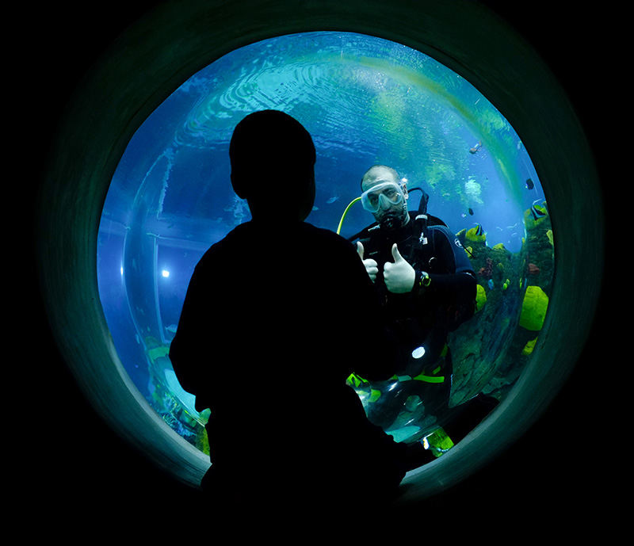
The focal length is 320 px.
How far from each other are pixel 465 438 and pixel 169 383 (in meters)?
2.61

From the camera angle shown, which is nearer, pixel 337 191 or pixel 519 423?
pixel 519 423

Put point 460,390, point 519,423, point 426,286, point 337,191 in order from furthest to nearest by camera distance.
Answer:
point 337,191 → point 460,390 → point 426,286 → point 519,423

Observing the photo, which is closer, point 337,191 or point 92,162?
point 92,162

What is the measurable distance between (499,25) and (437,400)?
317 centimetres

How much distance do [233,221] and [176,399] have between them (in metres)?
2.25

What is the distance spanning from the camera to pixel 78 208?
1118mm

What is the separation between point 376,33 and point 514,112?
722 mm

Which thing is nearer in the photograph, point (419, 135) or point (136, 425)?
point (136, 425)

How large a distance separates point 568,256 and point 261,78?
292 centimetres

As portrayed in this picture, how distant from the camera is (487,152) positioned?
3.63 metres

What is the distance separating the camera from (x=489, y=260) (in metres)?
3.76

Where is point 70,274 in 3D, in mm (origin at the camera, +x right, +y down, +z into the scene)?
(-827, 5, 1075)

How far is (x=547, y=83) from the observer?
89 centimetres

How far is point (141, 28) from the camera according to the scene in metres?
0.89

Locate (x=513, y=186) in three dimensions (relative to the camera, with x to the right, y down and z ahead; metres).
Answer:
(2.15, -0.94, 3.49)

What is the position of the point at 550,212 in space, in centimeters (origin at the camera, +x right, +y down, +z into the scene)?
(96, -25, 132)

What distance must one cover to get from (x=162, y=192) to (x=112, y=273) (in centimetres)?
98

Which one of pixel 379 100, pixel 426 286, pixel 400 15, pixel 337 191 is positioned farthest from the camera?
pixel 337 191

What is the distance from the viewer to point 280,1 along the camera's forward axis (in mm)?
1254

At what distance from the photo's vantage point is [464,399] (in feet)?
10.2

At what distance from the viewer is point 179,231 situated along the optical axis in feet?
12.3

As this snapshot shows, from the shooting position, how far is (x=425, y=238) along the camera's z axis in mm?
2887
